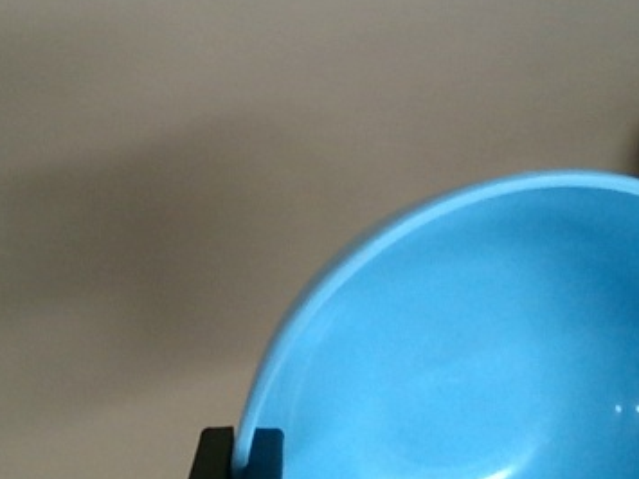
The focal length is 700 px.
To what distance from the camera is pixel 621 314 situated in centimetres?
17.2

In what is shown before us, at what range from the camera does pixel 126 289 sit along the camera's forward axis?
14.73 inches

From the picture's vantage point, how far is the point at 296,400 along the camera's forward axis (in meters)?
0.17

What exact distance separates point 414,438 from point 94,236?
0.23m

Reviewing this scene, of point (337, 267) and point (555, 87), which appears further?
point (555, 87)

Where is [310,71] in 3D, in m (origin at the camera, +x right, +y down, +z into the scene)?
(-0.005, -0.086, 0.355)

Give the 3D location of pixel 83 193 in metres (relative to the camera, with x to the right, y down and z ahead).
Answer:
(-0.119, -0.023, 0.346)

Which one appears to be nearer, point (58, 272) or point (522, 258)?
point (522, 258)

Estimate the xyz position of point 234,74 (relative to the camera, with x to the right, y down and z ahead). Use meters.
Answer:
(-0.043, -0.083, 0.344)

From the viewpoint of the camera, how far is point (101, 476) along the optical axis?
41.8 cm

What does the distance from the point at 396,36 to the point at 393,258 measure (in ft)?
0.74

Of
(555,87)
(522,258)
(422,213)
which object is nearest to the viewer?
(422,213)

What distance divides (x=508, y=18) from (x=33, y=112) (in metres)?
0.25

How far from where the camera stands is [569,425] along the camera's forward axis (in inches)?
7.25

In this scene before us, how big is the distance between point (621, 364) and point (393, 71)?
0.746 feet

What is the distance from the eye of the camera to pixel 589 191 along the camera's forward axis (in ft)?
0.47

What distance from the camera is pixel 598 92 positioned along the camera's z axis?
409mm

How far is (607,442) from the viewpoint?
0.18 meters

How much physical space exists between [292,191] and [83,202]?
0.11 meters

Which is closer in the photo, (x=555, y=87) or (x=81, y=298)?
(x=81, y=298)

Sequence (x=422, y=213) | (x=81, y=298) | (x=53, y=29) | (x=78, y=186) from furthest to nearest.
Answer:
(x=81, y=298) > (x=78, y=186) > (x=53, y=29) > (x=422, y=213)

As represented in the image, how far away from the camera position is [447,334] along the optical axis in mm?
177
